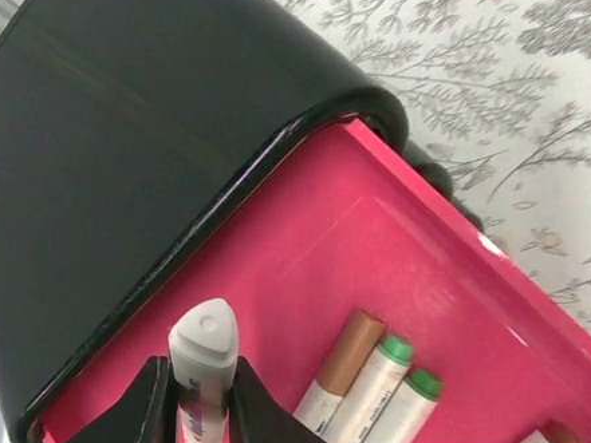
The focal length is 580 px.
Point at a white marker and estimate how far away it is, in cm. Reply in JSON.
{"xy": [203, 335], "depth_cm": 10.9}
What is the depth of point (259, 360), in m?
0.22
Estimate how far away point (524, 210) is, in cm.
30.1
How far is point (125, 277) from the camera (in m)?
0.20
